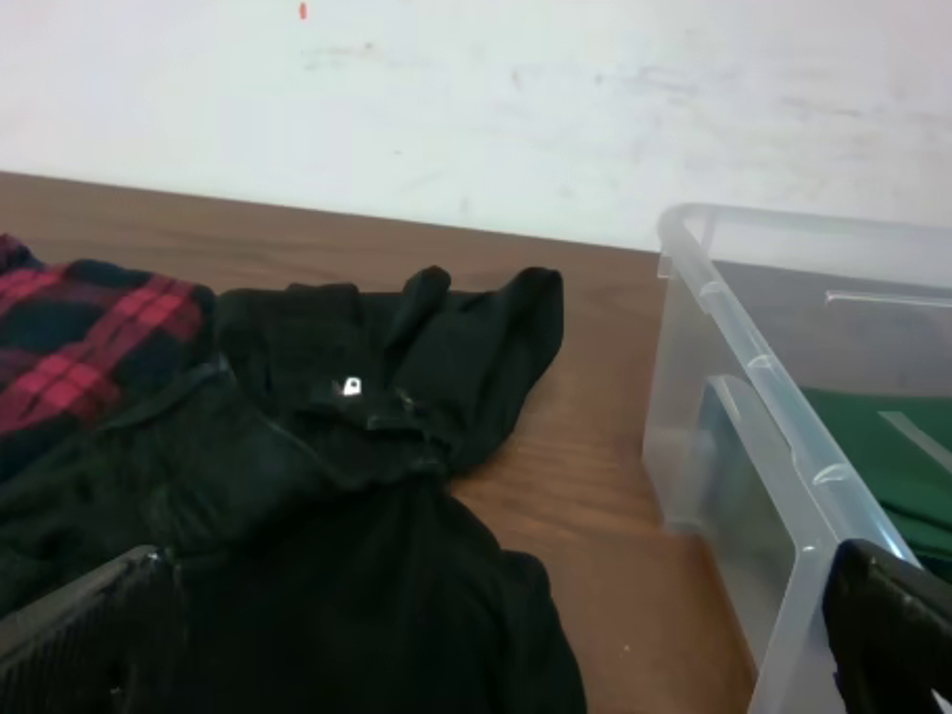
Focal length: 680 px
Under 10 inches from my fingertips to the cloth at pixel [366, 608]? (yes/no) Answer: yes
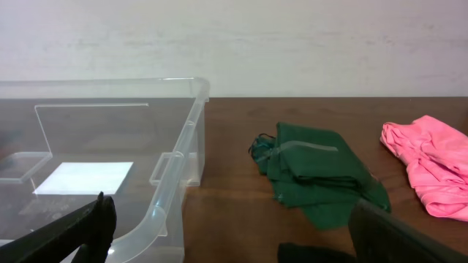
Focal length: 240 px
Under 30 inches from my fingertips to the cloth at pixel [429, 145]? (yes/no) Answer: yes
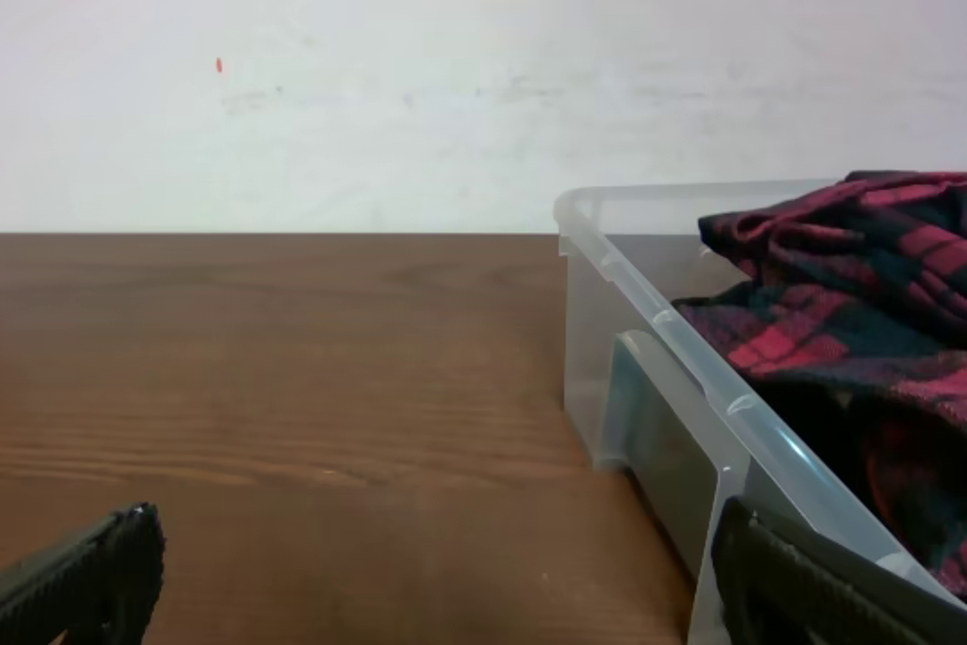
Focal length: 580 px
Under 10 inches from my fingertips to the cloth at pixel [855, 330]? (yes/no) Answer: yes
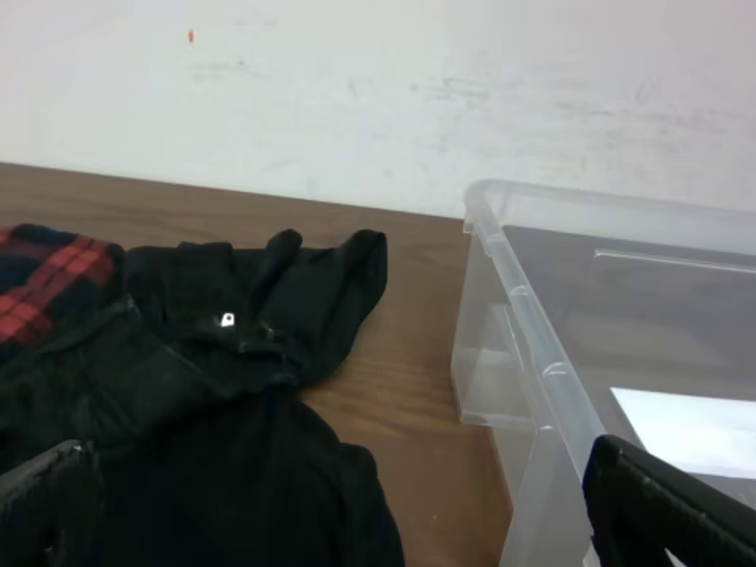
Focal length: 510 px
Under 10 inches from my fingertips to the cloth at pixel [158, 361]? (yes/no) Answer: yes
